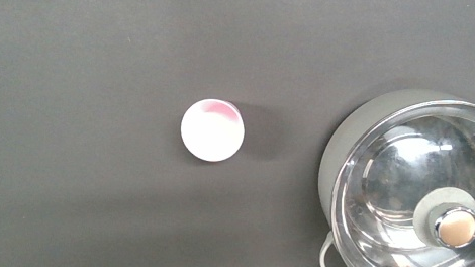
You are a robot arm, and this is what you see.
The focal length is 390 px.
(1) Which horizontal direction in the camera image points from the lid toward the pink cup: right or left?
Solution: Left
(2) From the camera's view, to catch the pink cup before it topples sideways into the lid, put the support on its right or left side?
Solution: Right
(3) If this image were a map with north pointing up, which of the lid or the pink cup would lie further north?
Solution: The pink cup
